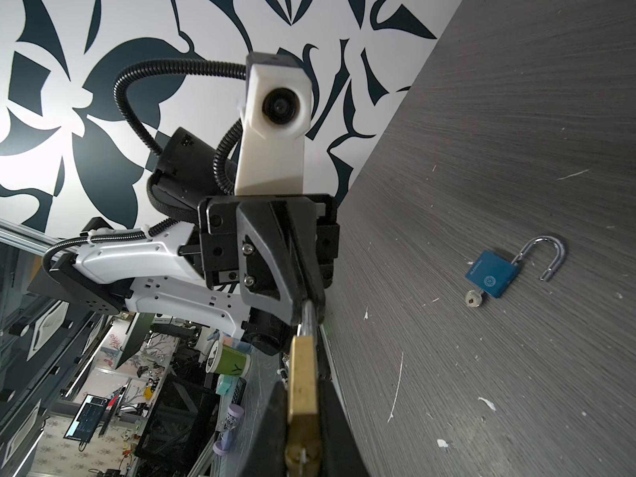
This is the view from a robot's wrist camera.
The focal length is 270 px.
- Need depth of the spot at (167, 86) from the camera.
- 57.4 cm
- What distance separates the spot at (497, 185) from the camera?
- 32.9 cm
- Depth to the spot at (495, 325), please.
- 26.9 cm
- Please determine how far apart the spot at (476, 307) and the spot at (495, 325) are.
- 2.6 cm
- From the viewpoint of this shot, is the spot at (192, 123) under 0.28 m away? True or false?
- false
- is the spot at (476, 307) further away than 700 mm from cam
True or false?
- false
